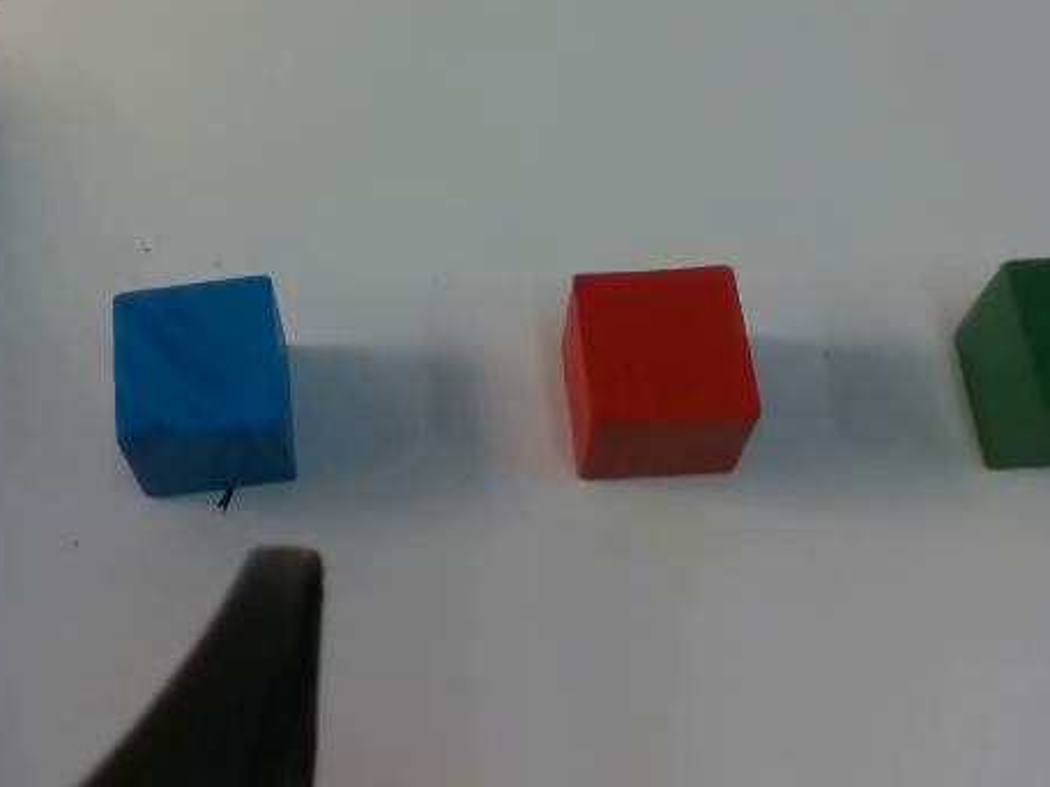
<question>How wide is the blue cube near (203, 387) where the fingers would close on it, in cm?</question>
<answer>Looks like 4.9 cm.</answer>
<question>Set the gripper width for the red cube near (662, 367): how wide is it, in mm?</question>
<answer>55 mm, roughly.</answer>
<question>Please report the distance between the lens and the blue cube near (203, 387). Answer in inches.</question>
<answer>Maybe 15.8 in.</answer>
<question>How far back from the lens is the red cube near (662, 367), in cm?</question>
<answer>39.7 cm from the camera.</answer>
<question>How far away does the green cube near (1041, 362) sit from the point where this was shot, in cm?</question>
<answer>About 39.4 cm from the camera.</answer>
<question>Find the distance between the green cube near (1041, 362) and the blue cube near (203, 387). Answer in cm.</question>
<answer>Best guess: 23.5 cm.</answer>
